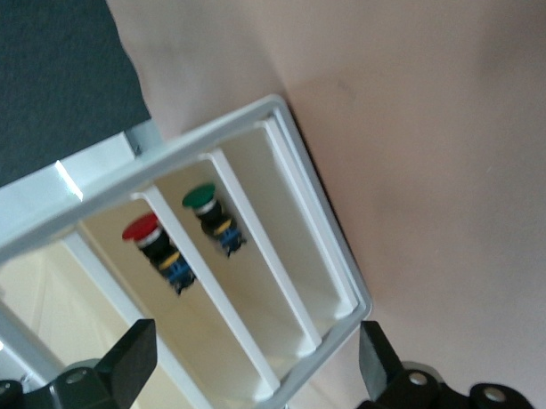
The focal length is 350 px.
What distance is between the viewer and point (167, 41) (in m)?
0.475

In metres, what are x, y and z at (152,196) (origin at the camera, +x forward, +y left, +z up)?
(0.280, 0.097, 0.007)

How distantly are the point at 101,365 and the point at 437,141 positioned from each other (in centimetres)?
23.4

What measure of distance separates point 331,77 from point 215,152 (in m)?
0.119

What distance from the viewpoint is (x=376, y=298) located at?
0.411m

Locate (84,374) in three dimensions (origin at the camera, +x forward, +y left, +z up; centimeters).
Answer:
(10.6, 5.8, -5.2)

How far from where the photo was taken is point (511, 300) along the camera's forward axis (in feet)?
0.850

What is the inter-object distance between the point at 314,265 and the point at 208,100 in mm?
263

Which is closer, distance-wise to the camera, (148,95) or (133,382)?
(133,382)

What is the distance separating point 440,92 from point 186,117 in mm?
434

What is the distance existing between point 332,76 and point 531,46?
0.459 ft

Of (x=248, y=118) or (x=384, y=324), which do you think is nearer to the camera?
(x=248, y=118)

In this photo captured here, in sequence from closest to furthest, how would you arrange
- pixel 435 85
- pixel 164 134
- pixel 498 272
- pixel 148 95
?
pixel 435 85 → pixel 498 272 → pixel 148 95 → pixel 164 134

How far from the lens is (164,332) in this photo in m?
0.539

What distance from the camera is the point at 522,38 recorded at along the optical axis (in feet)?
0.565

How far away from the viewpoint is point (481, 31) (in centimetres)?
18.4

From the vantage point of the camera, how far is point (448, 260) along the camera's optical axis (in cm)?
28.9

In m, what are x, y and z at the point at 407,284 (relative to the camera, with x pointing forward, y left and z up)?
(0.349, -0.138, -0.082)

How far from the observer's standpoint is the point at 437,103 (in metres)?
0.225

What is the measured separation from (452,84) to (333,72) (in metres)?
0.098

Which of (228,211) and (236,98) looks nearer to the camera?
(228,211)

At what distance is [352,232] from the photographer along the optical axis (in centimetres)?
37.9

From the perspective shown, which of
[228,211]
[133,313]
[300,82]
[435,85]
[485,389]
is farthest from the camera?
[228,211]
